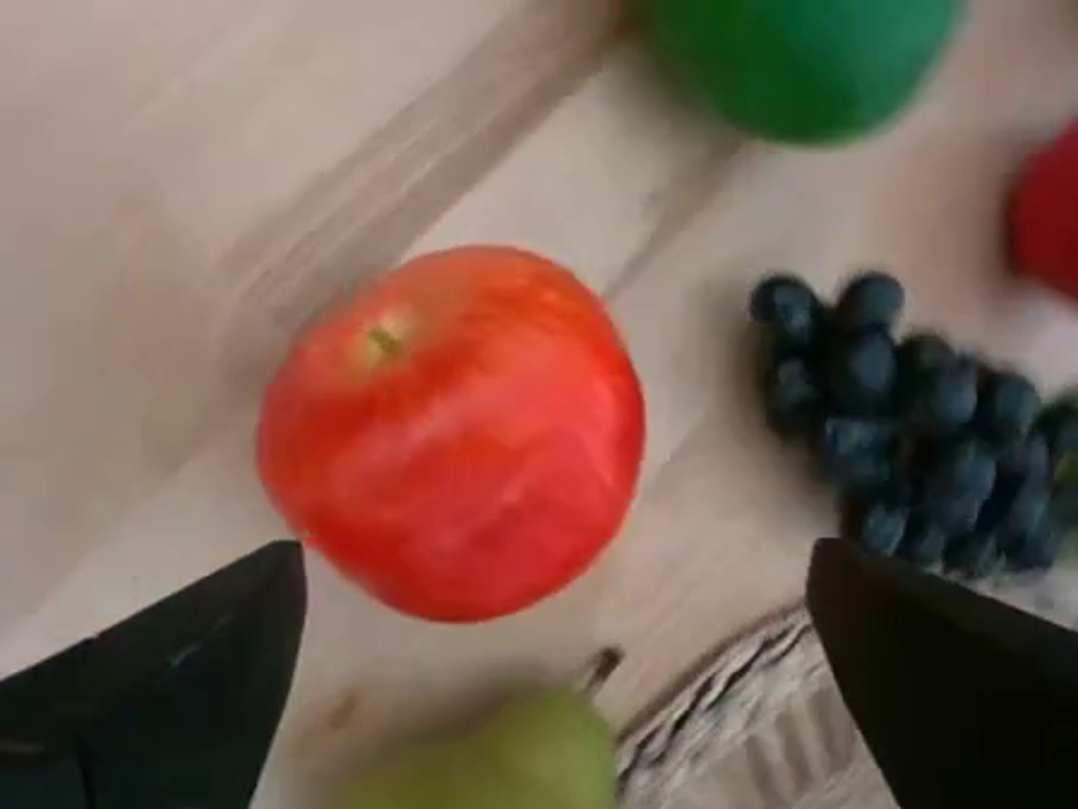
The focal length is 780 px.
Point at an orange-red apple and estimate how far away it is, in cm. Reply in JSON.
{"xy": [450, 433], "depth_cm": 12.4}
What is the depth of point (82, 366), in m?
0.16
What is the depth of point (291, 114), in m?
0.17
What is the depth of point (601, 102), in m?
0.20
